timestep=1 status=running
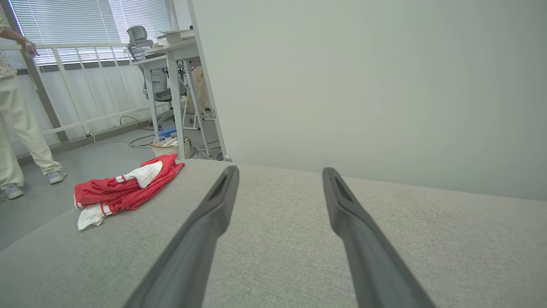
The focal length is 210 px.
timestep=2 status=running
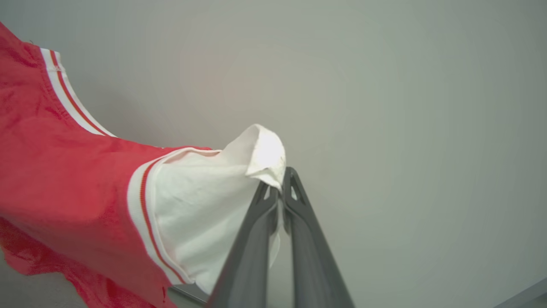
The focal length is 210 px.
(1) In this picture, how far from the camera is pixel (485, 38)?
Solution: roughly 208 mm
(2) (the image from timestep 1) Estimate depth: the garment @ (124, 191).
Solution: roughly 413 mm
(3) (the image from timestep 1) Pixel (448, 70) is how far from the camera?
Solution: roughly 439 mm
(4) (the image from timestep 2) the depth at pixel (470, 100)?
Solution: roughly 232 mm
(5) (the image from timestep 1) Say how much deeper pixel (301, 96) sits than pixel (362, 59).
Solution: roughly 130 mm
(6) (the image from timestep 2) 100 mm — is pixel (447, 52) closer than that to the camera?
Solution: no
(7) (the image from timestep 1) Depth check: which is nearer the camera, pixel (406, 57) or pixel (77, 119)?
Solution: pixel (406, 57)
